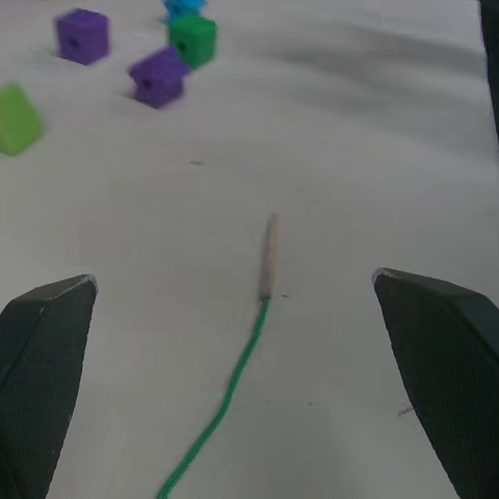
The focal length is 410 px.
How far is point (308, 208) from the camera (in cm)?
21.5
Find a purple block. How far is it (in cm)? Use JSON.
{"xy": [81, 28], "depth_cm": 30.4}
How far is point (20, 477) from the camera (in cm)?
6.2
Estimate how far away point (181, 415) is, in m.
0.134
